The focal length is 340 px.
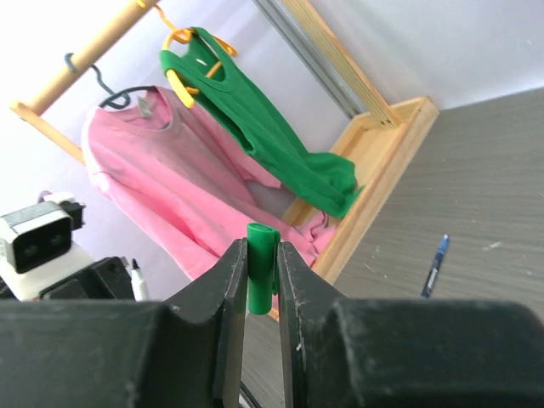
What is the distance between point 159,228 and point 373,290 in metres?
0.349

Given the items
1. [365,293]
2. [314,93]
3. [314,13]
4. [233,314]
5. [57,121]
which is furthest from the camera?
[314,93]

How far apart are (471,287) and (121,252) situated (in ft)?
2.013

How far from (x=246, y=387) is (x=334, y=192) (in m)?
0.396

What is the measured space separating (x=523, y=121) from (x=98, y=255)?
0.802m

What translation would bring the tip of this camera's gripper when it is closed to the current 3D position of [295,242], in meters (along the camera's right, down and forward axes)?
(0.062, 0.056, 0.565)

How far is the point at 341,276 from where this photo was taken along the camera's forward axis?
0.616 metres

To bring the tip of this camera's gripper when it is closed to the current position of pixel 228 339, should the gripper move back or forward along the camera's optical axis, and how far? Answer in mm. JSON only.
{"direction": "back", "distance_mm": 80}

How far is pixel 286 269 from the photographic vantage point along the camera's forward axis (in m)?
0.106

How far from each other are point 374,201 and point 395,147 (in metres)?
0.127

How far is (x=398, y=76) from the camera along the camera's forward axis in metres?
0.750

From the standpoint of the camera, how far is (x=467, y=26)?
575 mm

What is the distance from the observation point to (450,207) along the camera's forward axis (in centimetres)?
53.9

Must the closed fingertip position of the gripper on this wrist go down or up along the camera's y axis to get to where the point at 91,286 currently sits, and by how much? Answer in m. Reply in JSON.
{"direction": "down", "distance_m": 0.042}

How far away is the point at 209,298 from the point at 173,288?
69.2cm

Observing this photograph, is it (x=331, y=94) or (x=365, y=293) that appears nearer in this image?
(x=365, y=293)

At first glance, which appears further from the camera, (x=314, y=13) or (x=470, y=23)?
(x=314, y=13)

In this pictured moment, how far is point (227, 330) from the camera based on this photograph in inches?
2.71

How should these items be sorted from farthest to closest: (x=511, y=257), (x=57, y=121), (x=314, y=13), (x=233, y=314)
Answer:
(x=314, y=13)
(x=57, y=121)
(x=511, y=257)
(x=233, y=314)

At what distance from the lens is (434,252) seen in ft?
1.654

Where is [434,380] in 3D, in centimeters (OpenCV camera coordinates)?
(1.5, 1.5, 2.9)

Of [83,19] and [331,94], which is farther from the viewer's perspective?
[331,94]

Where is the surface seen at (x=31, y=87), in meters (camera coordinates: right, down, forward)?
(-0.420, -0.213, 0.587)

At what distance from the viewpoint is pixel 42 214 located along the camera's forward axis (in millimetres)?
235

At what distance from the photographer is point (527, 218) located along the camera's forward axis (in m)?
0.436

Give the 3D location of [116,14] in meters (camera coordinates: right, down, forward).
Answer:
(-0.244, -0.311, 0.533)

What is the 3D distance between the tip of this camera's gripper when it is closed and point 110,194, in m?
0.337
